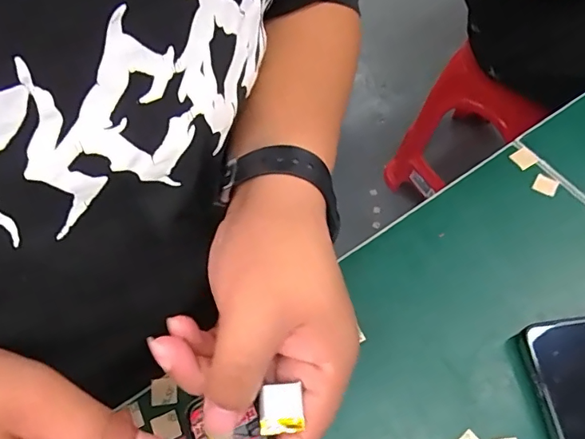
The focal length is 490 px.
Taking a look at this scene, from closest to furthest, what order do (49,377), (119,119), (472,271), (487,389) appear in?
(49,377), (119,119), (487,389), (472,271)

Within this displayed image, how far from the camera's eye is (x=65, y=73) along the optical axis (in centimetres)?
19.6

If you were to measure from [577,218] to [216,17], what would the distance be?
0.928 feet

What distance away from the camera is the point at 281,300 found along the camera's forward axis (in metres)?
0.211

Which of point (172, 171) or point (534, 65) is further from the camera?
point (534, 65)

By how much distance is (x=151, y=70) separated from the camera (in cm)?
21.9

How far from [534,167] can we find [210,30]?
269 mm

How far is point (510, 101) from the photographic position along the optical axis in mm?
829

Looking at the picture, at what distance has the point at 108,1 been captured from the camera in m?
0.192

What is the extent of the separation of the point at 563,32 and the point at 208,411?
71.8cm

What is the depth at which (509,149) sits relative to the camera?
1.268 ft

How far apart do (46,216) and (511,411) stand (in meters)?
0.279

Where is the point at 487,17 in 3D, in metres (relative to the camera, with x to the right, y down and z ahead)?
(0.286, -0.296, 0.745)

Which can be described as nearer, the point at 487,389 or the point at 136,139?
the point at 136,139

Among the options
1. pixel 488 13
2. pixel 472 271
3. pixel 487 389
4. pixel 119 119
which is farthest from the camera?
pixel 488 13

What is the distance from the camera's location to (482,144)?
1.251 m

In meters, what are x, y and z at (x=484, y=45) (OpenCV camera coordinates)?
(0.294, -0.267, 0.779)

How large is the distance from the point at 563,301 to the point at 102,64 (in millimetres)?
298

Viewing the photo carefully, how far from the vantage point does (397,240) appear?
35.1 centimetres

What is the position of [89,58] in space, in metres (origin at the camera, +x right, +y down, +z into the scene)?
(-0.082, -0.065, 0.199)

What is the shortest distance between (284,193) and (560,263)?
206 mm

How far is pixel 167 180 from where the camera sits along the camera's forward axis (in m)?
0.266

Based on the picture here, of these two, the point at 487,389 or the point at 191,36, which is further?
the point at 487,389
